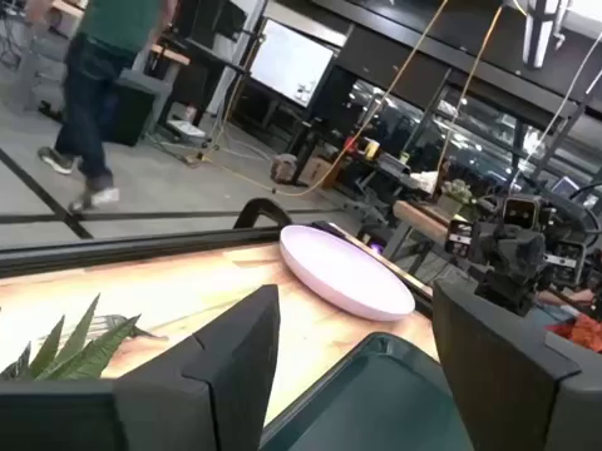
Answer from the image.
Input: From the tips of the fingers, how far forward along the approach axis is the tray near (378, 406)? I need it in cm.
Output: 23.8cm
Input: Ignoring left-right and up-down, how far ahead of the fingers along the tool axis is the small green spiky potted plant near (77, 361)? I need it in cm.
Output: 3.9cm
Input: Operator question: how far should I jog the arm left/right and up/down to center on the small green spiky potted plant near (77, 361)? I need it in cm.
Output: 10.7cm to the left / 5.1cm down
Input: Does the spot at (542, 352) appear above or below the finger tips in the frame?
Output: Below
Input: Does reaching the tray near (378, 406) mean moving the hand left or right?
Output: Right
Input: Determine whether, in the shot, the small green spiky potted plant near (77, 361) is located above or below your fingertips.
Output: Below
